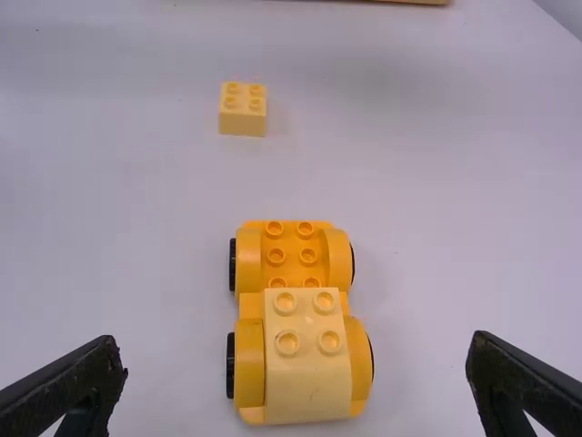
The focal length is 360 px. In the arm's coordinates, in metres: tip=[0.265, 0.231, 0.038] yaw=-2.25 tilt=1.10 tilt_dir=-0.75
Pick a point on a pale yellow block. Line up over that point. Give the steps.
Pale yellow block: at (307, 365)
Going straight down, the gripper lands at: (277, 389)
Offset right in the image ≈ 0.011 m
Offset up in the image ≈ 0.007 m
Image right, in the arm's axes = (cos(yaw), sin(yaw)) = (cos(-2.25), sin(-2.25)) = (-0.628, -0.778)
Image up, in the arm's axes = (-sin(yaw), cos(yaw)) = (0.778, -0.628)
Move = offset right × image right + offset up × image up = 0.011 × (-0.628, -0.778) + 0.007 × (0.778, -0.628) = (-0.001, -0.013) m
Target = tip + move = (0.265, 0.231) + (-0.001, -0.013) = (0.264, 0.218) m
Length of the move = √((-0.001)² + (-0.013)²) = 0.013 m
Already lined up (within 0.02 m)? 0.013 < 0.02, so yes
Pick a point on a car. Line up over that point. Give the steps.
Car: at (292, 256)
Going straight down, the gripper lands at: (277, 389)
Offset right in the image ≈ 0.008 m
Offset up in the image ≈ 0.065 m
Image right, in the arm's axes = (cos(yaw), sin(yaw)) = (cos(-2.25), sin(-2.25)) = (-0.628, -0.778)
Image up, in the arm's axes = (-sin(yaw), cos(yaw)) = (0.778, -0.628)
Move = offset right × image right + offset up × image up = 0.008 × (-0.628, -0.778) + 0.065 × (0.778, -0.628) = (0.046, -0.047) m
Target = tip + move = (0.265, 0.231) + (0.046, -0.047) = (0.311, 0.184) m
Length of the move = √(0.046² + (-0.047)²) = 0.066 m
Already lined up (within 0.02 m)? 0.066 ≥ 0.02, so no
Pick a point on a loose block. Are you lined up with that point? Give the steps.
Loose block: at (242, 110)
Going straight down, the gripper lands at: (277, 389)
Offset right in the image ≈ -0.027 m
Offset up in the image ≈ 0.176 m
Image right, in the arm's axes = (cos(yaw), sin(yaw)) = (cos(-2.25), sin(-2.25)) = (-0.628, -0.778)
Image up, in the arm's axes = (-sin(yaw), cos(yaw)) = (0.778, -0.628)
Move = offset right × image right + offset up × image up = -0.027 × (-0.628, -0.778) + 0.176 × (0.778, -0.628) = (0.154, -0.090) m
Target = tip + move = (0.265, 0.231) + (0.154, -0.090) = (0.419, 0.141) m
Length of the move = √(0.154² + (-0.090)²) = 0.178 m
Lined up (within 0.02 m)? 0.178 ≥ 0.02, so no
